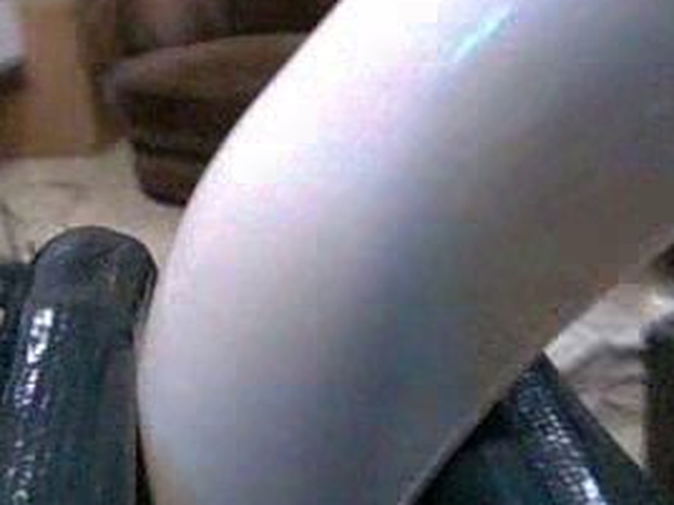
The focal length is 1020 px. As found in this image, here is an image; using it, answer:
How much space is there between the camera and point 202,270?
6.5 cm

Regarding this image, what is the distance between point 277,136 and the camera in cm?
6.4

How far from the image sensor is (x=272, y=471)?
65mm

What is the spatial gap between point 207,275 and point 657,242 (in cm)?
2.8

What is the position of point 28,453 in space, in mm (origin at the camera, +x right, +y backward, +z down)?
(-18, -58, 12)

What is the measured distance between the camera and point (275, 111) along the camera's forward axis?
0.065 metres

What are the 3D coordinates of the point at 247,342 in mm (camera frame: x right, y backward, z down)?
(-6, -63, 6)

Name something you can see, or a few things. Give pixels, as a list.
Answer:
- white handle (484, 136)

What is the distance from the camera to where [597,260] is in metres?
0.064

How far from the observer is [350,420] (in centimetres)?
6.3

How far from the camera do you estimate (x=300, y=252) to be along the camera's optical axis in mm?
61

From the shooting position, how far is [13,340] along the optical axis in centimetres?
6.7
